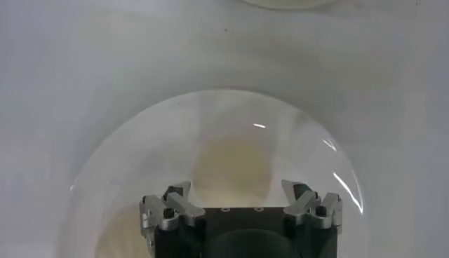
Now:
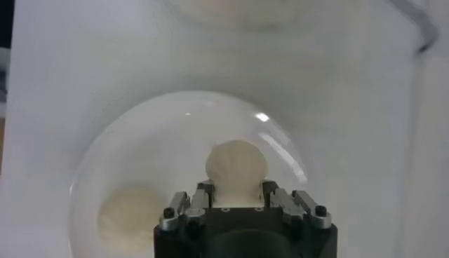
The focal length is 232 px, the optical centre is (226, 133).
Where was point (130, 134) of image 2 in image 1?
[141, 142]
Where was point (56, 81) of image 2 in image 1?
[50, 71]
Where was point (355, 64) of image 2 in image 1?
[439, 54]
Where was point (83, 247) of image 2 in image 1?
out of view
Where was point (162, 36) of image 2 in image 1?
[185, 14]
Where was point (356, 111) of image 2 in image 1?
[436, 116]
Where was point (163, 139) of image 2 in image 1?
[184, 149]
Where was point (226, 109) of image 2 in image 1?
[267, 111]
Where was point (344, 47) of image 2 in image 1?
[425, 30]
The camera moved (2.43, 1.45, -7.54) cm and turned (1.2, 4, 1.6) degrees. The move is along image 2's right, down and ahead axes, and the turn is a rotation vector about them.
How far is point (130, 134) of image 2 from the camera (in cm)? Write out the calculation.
In image 1: (141, 142)
Lens distortion: small
With the camera's turn undone = (141, 142) rotated by (-1.2, -4, -1.6) degrees = (122, 150)
Parallax in y = 150 - 134 = 16 px
Pixels from centre = 150 - 133 = 17 px
Depth = (focal length · move down - pixels from centre · move ahead) / parallax = (232 · 1.45 - 17 · (-7.54)) / 16 = (336.4 - (-128.18)) / 16 = 464.58 / 16 = 29.0 cm
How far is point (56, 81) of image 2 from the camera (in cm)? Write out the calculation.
In image 1: (50, 71)
Lens distortion: small
With the camera's turn undone = (50, 71) rotated by (-1.2, -4, -1.6) degrees = (22, 78)
Parallax in x = 22 - 56 = -34 px
Pixels from centre = 22 - 226 = -204 px
Depth = (focal length · move right - pixels from centre · move ahead) / parallax = (232 · 2.43 - (-204) · (-7.54)) / (-34) = (563.76 - 1538.16) / (-34) = -974.4 / (-34) = 28.7 cm
